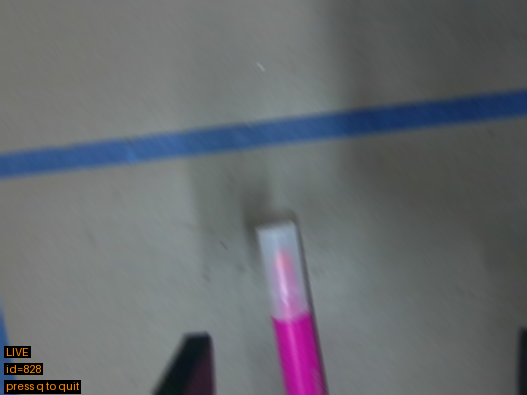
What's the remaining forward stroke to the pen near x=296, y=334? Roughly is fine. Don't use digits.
three centimetres

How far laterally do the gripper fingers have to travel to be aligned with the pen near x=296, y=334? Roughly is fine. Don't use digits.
left by two centimetres

